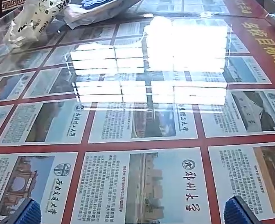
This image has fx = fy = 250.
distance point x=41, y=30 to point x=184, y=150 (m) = 0.352
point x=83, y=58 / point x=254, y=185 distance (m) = 0.290
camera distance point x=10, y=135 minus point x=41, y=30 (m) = -0.178
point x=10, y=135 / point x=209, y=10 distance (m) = 0.455
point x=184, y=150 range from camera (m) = 0.201
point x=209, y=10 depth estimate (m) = 0.495
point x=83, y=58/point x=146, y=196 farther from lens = point x=83, y=58
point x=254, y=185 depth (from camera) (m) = 0.166
